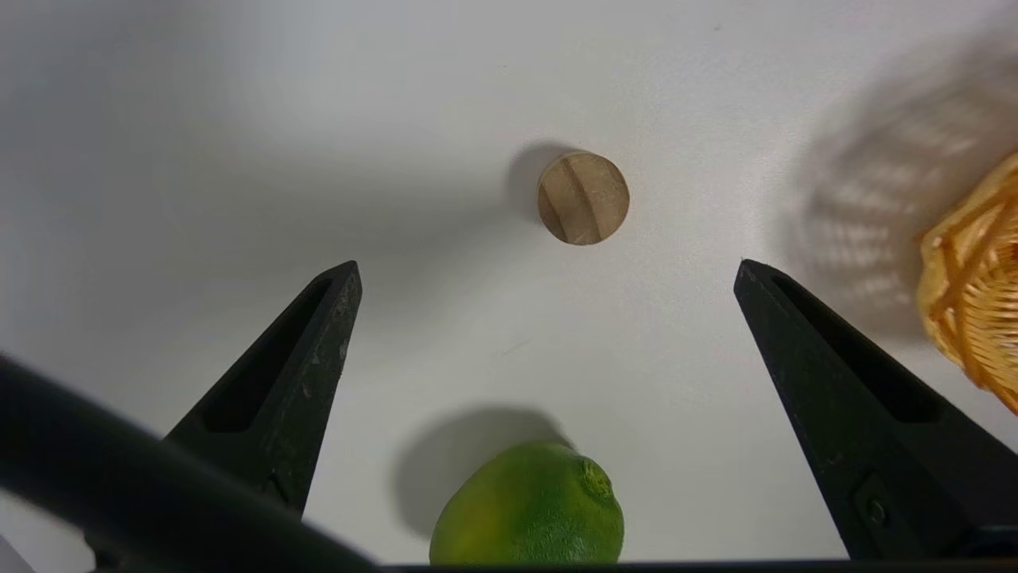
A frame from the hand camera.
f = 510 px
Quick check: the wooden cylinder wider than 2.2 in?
No.
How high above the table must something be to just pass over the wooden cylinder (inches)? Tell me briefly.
It reaches 0.8 in.
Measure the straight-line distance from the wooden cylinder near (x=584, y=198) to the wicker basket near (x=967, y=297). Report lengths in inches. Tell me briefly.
Roughly 4.8 in.
